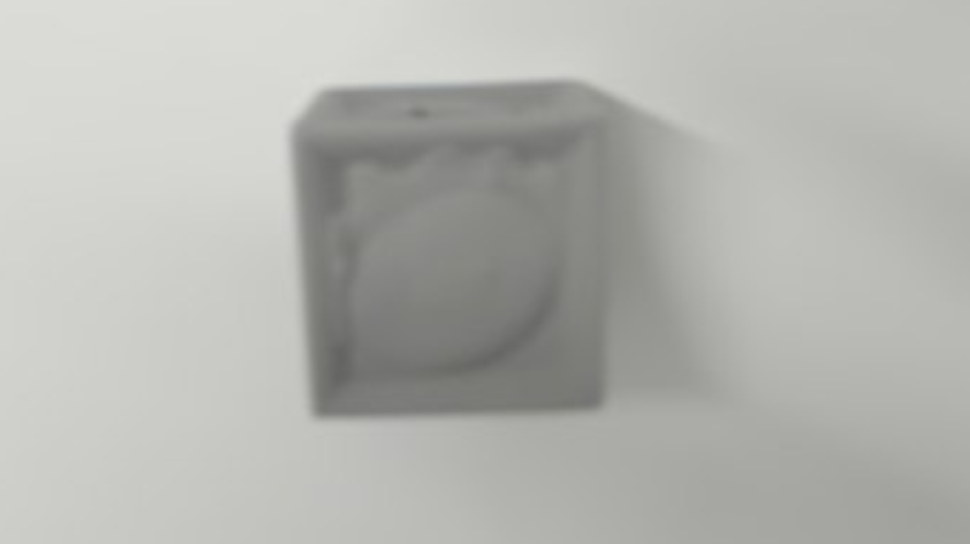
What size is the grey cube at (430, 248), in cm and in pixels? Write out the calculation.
Physical size ≈ 5.1 cm
Edges: (303, 252), (601, 243)
Size in pixels = √((601 − 303)² + (252 − 243)²) = 298 px
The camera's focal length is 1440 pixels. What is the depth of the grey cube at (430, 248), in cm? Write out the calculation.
Depth = focal length × physical size ÷ size in pixels = 1440 × 5.1 ÷ 298 = 24.6 cm
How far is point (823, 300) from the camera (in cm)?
29.9
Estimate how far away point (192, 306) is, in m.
0.300
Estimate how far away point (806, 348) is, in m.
0.302
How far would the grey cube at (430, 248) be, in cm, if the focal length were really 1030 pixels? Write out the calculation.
Depth = focal length × physical size ÷ size in pixels = 1030 × 5.1 ÷ 298 = 17.6 cm
